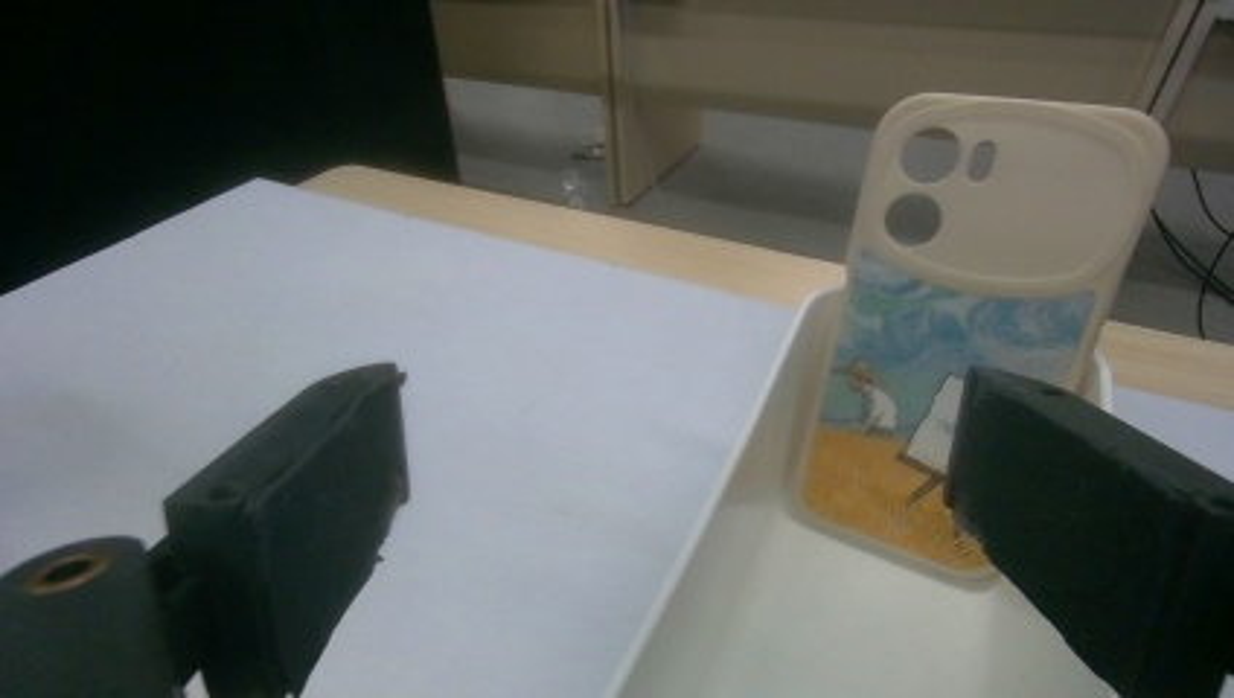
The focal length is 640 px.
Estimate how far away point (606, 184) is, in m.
2.06
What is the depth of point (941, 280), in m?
0.21
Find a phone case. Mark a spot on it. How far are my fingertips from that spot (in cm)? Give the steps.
Where the fingertips would meet: at (666, 386), depth: about 11.2 cm
Phone case: at (990, 292), depth: about 20.8 cm
Ahead = object depth - fingertip depth = 20.8 - 11.2 = 9.6 cm
Right of the fingertips: about 11.5 cm
Down from the fingertips: about -2.5 cm
Distance = sqrt(ahead^2 + right^2 + down^2) = sqrt(9.6^2 + 11.5^2 + (-2.5)^2) = 15.2 cm
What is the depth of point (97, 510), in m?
0.30
